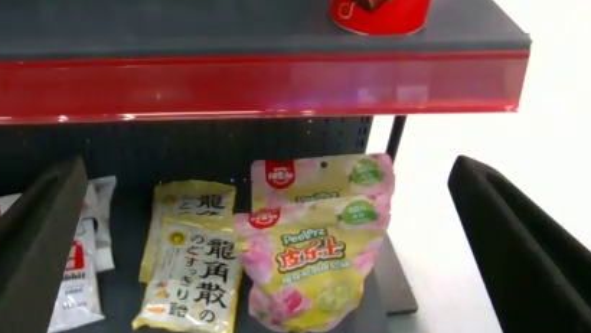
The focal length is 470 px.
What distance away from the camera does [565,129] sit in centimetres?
185.3

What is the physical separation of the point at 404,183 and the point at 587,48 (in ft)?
4.132

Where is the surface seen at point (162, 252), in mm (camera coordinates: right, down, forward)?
(-195, 126, 663)

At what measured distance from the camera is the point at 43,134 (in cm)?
71.1

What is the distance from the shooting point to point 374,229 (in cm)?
54.7

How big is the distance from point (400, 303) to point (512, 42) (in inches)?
38.57

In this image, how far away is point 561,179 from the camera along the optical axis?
1678 millimetres

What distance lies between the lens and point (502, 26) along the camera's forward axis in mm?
343

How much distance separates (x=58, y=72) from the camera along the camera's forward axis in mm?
283

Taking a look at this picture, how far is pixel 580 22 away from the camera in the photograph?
2.390 m

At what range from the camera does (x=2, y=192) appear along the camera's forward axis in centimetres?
74.9

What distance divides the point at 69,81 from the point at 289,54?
140mm

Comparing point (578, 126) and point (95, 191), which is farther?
point (578, 126)

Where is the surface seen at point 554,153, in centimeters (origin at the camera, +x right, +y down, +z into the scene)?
(86.8, -4.0, 175.8)

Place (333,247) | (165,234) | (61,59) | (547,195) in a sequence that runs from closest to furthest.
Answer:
1. (61,59)
2. (333,247)
3. (165,234)
4. (547,195)

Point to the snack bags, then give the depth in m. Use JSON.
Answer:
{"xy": [317, 254], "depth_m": 0.554}

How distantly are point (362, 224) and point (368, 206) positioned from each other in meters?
0.025

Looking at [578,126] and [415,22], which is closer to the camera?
[415,22]
